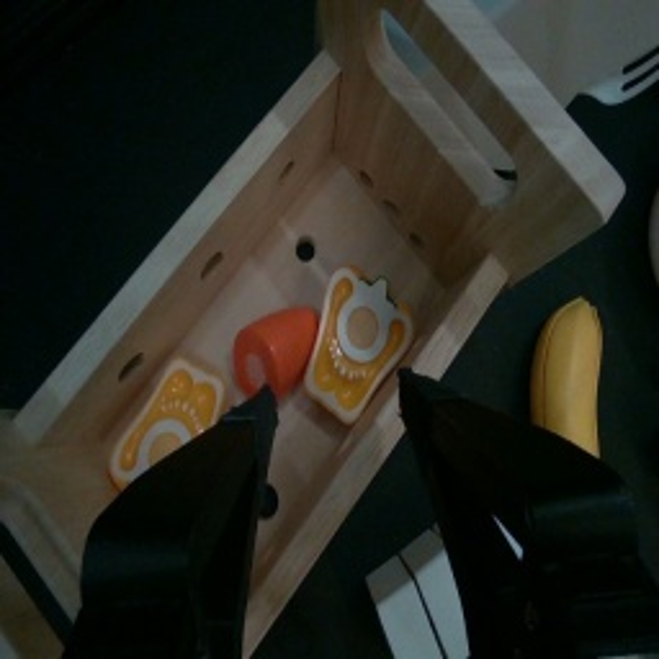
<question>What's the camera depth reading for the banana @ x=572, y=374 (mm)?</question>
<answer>Approximately 237 mm.</answer>
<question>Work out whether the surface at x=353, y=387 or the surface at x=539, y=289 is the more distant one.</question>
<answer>the surface at x=539, y=289</answer>
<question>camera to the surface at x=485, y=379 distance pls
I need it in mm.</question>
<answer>Somewhere near 265 mm.</answer>
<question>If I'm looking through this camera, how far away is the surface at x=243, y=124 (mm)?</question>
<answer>Roughly 268 mm from the viewpoint.</answer>
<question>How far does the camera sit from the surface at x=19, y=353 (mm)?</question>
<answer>Approximately 248 mm.</answer>
